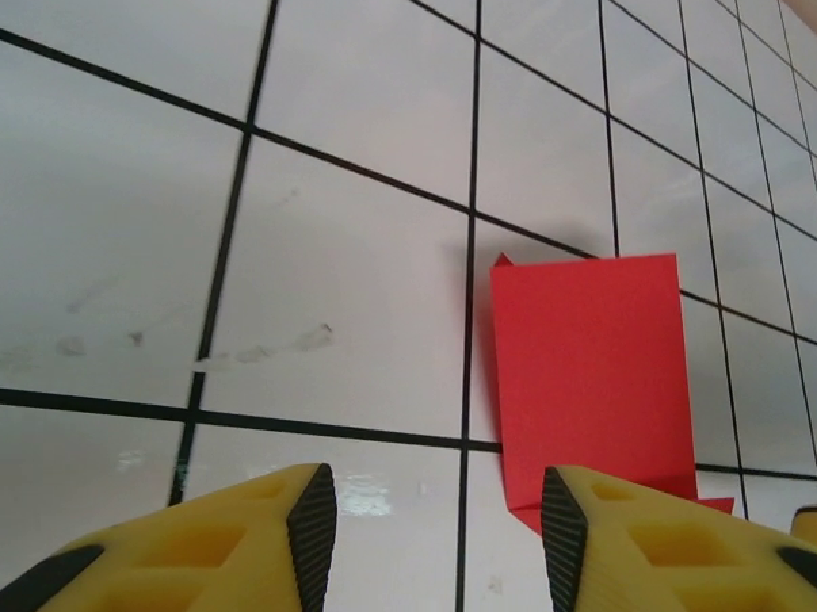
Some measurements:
Right now, the paper at column 590, row 359 is 14.3 centimetres from the gripper tips.
